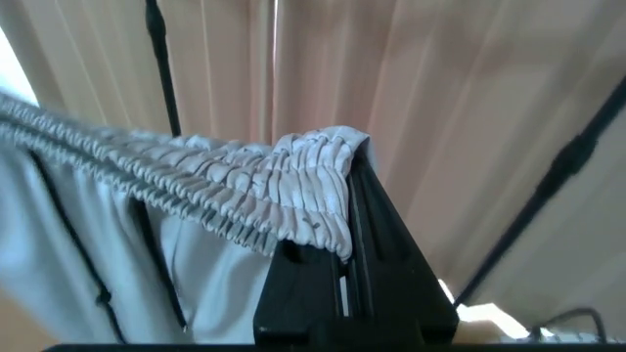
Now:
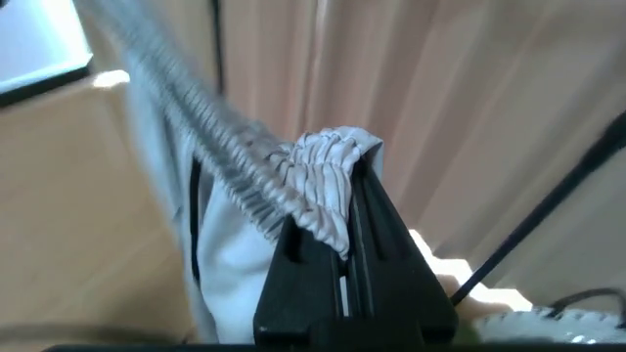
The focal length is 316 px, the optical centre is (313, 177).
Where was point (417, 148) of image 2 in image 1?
[385, 173]
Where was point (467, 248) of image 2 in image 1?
[446, 268]
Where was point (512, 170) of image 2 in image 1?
[480, 188]
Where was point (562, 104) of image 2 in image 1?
[518, 121]
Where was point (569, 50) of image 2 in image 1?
[517, 71]
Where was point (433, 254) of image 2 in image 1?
hidden
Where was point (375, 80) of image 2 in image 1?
[336, 110]
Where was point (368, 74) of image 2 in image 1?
[328, 104]
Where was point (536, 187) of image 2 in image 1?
[505, 202]
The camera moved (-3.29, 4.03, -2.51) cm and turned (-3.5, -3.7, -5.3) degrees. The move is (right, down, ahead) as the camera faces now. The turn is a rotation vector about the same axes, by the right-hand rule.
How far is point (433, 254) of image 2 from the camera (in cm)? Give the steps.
In image 1: hidden, so can't triangulate
Estimated depth ≈ 116.8 cm
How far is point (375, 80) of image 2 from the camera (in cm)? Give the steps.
In image 1: (336, 110)
Lens distortion: small
With the camera's turn undone = (336, 110) rotated by (3.5, 3.7, 5.3) degrees = (364, 92)
Parallax in y = 92 - 80 = 12 px
Pixels from centre = 92 - 177 = -85 px
Depth = (focal length · move down - pixels from centre · move ahead) / parallax = (316 · 4.03 - (-85) · (-2.51)) / 12 = (1273.48 - 213.35) / 12 = 1060.13 / 12 = 88.3 cm
